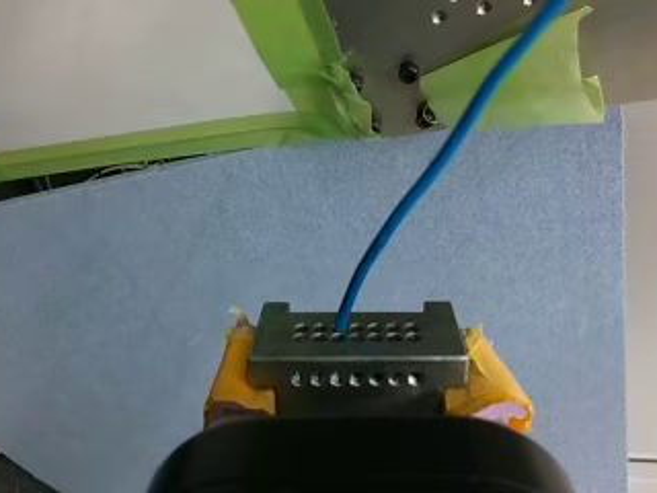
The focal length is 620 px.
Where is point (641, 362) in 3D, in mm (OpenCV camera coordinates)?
(305, 113, 594)

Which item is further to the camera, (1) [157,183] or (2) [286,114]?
(1) [157,183]

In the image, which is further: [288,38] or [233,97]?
[233,97]

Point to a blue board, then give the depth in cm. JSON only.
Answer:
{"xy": [116, 288], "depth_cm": 49.2}

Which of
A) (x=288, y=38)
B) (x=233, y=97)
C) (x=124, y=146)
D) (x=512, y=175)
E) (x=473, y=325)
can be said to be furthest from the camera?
(x=473, y=325)

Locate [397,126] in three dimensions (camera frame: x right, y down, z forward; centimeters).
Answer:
(3.9, -6.7, 34.8)

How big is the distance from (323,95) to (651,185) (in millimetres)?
262

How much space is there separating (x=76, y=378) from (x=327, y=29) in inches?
16.31

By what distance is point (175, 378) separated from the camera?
21.89 inches

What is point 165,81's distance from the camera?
36.2 cm

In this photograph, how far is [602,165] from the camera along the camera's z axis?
1.242ft

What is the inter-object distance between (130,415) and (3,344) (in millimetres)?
132

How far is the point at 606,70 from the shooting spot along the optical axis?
0.296 m

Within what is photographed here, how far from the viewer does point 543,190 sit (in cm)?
39.6

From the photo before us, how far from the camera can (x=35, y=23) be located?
0.345 metres

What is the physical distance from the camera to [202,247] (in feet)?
1.500

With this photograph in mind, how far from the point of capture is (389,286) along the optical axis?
474mm

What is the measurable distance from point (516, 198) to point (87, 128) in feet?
0.931
